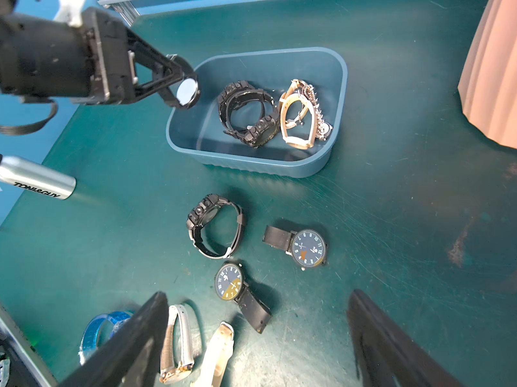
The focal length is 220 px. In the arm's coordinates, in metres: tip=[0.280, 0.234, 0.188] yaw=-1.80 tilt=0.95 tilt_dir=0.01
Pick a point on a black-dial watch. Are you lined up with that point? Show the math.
Black-dial watch: at (229, 284)
Where the gripper would land if lowered straight down: (301, 303)
Error right in the picture ≈ -0.084 m
Error up in the picture ≈ 0.018 m
Picture right, in the arm's axes = (cos(yaw), sin(yaw)) = (cos(-1.80), sin(-1.80)) = (-0.227, -0.974)
Picture up, in the arm's axes = (-sin(yaw), cos(yaw)) = (0.974, -0.227)
Move = error right × picture right + error up × picture up = -0.084 × (-0.227, -0.974) + 0.018 × (0.974, -0.227) = (0.037, 0.078) m
New position = tip + move = (0.280, 0.234) + (0.037, 0.078) = (0.317, 0.312) m
Distance to move = √(0.037² + 0.078²) = 0.086 m
Lined up (within 0.02 m)? 0.086 ≥ 0.02, so no
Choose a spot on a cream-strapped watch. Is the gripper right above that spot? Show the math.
Cream-strapped watch: at (218, 352)
Where the gripper would land if lowered straight down: (301, 303)
Error right in the picture ≈ -0.085 m
Error up in the picture ≈ -0.044 m
Picture right, in the arm's axes = (cos(yaw), sin(yaw)) = (cos(-1.80), sin(-1.80)) = (-0.227, -0.974)
Picture up, in the arm's axes = (-sin(yaw), cos(yaw)) = (0.974, -0.227)
Move = error right × picture right + error up × picture up = -0.085 × (-0.227, -0.974) + (-0.044) × (0.974, -0.227) = (-0.024, 0.093) m
New position = tip + move = (0.280, 0.234) + (-0.024, 0.093) = (0.256, 0.327) m
Distance to move = √((-0.024)² + 0.093²) = 0.096 m
Lined up (within 0.02 m)? 0.096 ≥ 0.02, so no
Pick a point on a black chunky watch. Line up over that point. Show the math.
Black chunky watch: at (204, 213)
Where the gripper would land if lowered straight down: (301, 303)
Error right in the picture ≈ -0.108 m
Error up in the picture ≈ 0.095 m
Picture right, in the arm's axes = (cos(yaw), sin(yaw)) = (cos(-1.80), sin(-1.80)) = (-0.227, -0.974)
Picture up, in the arm's axes = (-sin(yaw), cos(yaw)) = (0.974, -0.227)
Move = error right × picture right + error up × picture up = -0.108 × (-0.227, -0.974) + 0.095 × (0.974, -0.227) = (0.117, 0.084) m
New position = tip + move = (0.280, 0.234) + (0.117, 0.084) = (0.397, 0.318) m
Distance to move = √(0.117² + 0.084²) = 0.144 m
Lined up to begin with (within 0.02 m)? 0.144 ≥ 0.02, so no
